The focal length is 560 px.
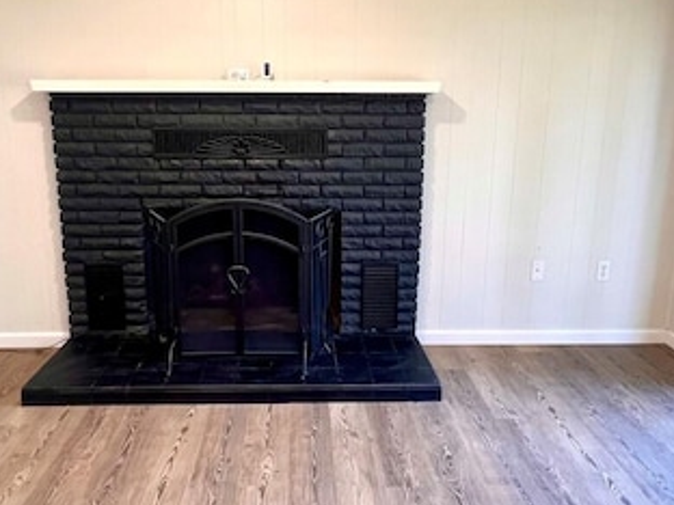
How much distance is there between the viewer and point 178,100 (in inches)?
105

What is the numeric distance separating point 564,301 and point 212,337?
1921 millimetres

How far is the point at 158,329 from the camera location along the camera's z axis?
2829 millimetres

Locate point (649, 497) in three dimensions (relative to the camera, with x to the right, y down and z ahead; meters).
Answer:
(1.06, 0.83, 2.06)

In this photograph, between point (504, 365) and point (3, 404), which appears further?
point (504, 365)

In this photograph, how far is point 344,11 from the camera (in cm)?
271

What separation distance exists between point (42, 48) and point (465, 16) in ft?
6.89

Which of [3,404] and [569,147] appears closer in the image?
[3,404]

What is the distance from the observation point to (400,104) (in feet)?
9.09

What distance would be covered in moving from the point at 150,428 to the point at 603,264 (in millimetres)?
2455

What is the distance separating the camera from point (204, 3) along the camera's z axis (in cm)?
264

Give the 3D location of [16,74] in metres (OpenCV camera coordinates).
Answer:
(-1.59, -0.89, 2.65)

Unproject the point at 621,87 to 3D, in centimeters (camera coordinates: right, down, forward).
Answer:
(145, -86, 291)

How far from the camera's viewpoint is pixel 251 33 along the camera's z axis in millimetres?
2698

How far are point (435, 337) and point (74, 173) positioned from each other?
210cm

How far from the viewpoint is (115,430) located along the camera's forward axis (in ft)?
7.71

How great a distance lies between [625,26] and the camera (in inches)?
111

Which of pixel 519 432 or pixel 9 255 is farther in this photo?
pixel 9 255

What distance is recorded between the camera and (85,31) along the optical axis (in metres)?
2.63

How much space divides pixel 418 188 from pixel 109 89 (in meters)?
1.59

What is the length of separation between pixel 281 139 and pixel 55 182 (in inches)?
46.8
